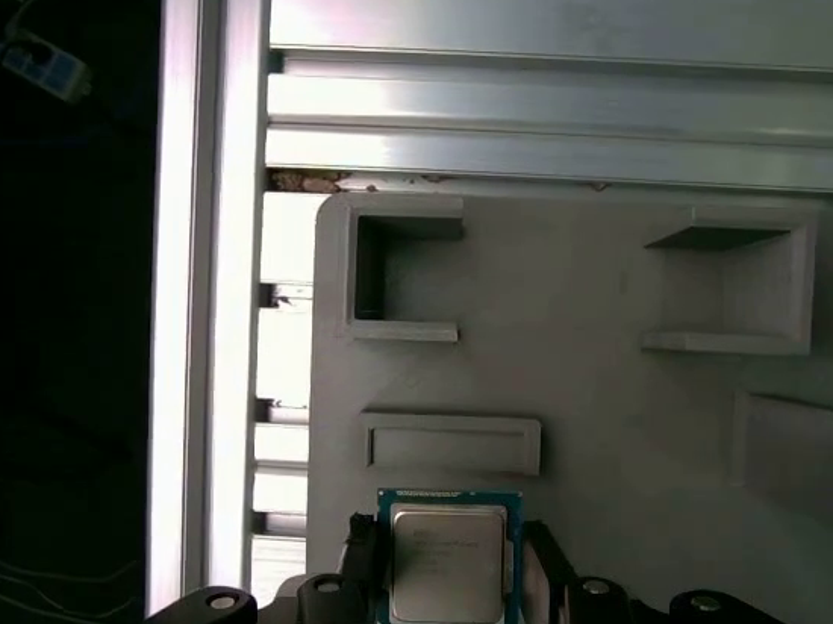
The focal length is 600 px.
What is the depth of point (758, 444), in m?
0.188
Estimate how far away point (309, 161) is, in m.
0.205
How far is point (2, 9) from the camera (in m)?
1.034
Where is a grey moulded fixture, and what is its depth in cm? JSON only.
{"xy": [377, 224], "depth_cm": 17.3}
